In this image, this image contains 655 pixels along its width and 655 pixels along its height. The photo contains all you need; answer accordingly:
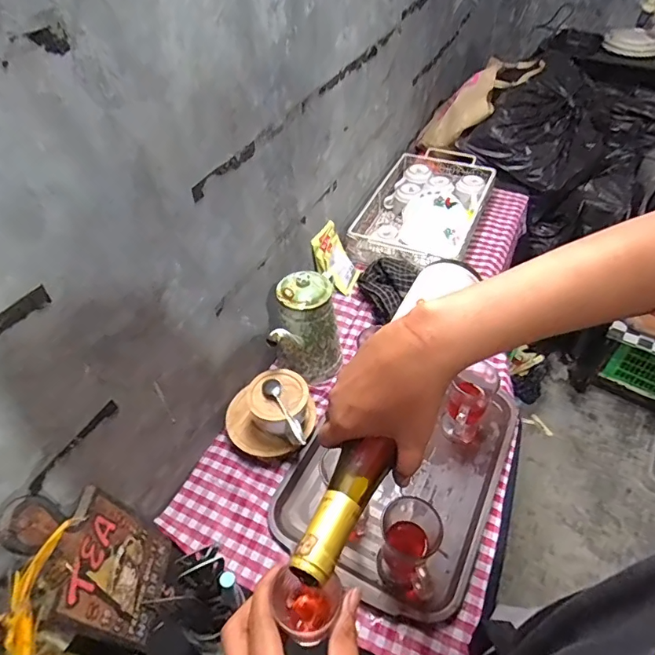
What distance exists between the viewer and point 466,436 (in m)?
0.821

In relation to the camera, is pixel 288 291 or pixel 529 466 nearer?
pixel 288 291

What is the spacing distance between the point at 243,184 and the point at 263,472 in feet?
1.529

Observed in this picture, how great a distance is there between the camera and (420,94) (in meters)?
1.355

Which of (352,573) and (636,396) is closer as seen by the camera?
(352,573)

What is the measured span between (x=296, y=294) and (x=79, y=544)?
458mm

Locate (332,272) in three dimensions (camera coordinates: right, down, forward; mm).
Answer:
(11, -120, 1001)

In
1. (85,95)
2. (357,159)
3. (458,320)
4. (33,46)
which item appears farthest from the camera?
(357,159)

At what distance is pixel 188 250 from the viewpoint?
606 mm

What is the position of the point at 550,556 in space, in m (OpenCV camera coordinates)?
(0.660, 0.679, 1.367)

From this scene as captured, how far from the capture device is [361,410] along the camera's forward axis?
0.331 m

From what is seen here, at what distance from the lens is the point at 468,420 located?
0.755 metres

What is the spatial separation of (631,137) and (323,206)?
1.297m

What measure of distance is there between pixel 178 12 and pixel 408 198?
31.20 inches

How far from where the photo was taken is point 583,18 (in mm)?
1647

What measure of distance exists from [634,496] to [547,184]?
41.75 inches

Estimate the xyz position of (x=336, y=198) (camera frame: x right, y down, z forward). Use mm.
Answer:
(20, -286, 1020)

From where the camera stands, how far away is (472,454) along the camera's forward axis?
0.784 metres

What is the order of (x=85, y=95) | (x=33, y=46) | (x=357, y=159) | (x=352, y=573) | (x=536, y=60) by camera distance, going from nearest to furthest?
(x=33, y=46), (x=85, y=95), (x=352, y=573), (x=357, y=159), (x=536, y=60)

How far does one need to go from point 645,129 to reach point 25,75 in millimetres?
1897

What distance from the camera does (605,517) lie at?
1464 mm

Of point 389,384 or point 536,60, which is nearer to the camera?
point 389,384

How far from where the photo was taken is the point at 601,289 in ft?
1.040
